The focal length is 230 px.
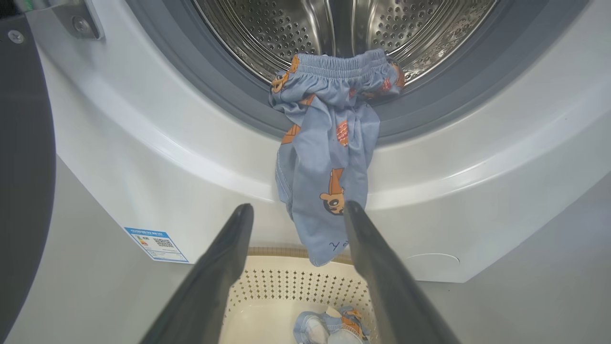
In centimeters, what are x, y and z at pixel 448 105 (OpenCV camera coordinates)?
(12.5, -5.1, 20.1)

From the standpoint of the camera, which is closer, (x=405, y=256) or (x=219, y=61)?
(x=219, y=61)

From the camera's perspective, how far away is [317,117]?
0.203m

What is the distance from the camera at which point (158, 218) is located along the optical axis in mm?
339

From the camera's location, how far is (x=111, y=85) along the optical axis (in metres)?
0.211

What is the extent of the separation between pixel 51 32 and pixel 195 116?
0.120 m

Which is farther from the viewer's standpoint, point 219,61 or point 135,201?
point 135,201

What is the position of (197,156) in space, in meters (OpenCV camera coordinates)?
(-0.117, -0.009, 0.261)

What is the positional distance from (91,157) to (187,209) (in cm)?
12.1

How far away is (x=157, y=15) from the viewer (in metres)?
0.170

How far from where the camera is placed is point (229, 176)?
0.274 metres

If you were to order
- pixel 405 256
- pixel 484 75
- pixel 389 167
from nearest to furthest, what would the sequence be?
1. pixel 484 75
2. pixel 389 167
3. pixel 405 256

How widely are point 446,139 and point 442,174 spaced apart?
0.139 ft

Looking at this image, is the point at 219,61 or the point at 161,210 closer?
the point at 219,61

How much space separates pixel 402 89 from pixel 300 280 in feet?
1.005

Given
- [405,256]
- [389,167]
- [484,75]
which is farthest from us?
[405,256]

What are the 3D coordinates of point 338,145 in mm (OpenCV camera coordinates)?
(31, -18, 207)

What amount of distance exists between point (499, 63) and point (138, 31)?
28.0cm

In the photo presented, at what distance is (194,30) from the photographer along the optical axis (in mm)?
211

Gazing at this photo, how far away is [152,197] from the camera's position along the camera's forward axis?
30.4 cm

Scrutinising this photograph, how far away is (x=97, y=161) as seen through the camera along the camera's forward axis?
26.4 centimetres

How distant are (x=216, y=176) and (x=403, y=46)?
44.3cm

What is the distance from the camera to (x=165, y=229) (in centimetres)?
36.0
